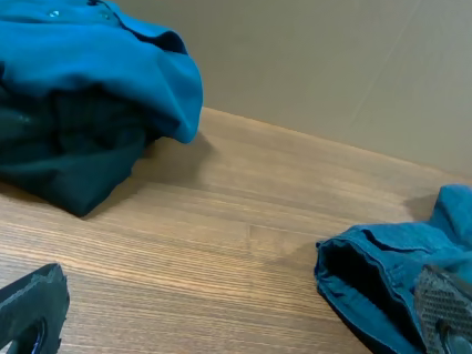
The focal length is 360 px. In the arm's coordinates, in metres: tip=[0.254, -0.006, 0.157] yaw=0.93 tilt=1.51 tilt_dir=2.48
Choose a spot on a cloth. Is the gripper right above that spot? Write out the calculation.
Cloth: at (60, 142)
Spot straight below the gripper: below the picture
Gap right in the picture ~ -0.136 m
Gap up in the picture ~ 0.221 m
Picture right, in the arm's axes = (cos(yaw), sin(yaw)) = (cos(0.93), sin(0.93)) = (0.598, 0.802)
Picture up, in the arm's axes = (-sin(yaw), cos(yaw)) = (-0.802, 0.598)
Move = gap right * picture right + gap up * picture up = -0.136 * (0.598, 0.802) + 0.221 * (-0.802, 0.598) = (-0.259, 0.023) m
Target = tip + move = (0.254, -0.006) + (-0.259, 0.023) = (-0.005, 0.017) m
Length of the move = sqrt((-0.259)**2 + 0.023**2) = 0.260 m
Lined up (within 0.02 m)? 0.260 >= 0.02, so no
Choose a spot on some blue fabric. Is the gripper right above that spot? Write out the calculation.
Blue fabric: at (52, 39)
Spot straight below the gripper: below the picture
Gap right in the picture ~ -0.165 m
Gap up in the picture ~ 0.262 m
Picture right, in the arm's axes = (cos(yaw), sin(yaw)) = (cos(0.93), sin(0.93)) = (0.598, 0.802)
Picture up, in the arm's axes = (-sin(yaw), cos(yaw)) = (-0.802, 0.598)
Move = gap right * picture right + gap up * picture up = -0.165 * (0.598, 0.802) + 0.262 * (-0.802, 0.598) = (-0.309, 0.024) m
Target = tip + move = (0.254, -0.006) + (-0.309, 0.024) = (-0.055, 0.018) m
Length of the move = sqrt((-0.309)**2 + 0.024**2) = 0.310 m
Lined up (within 0.02 m)? 0.310 >= 0.02, so no
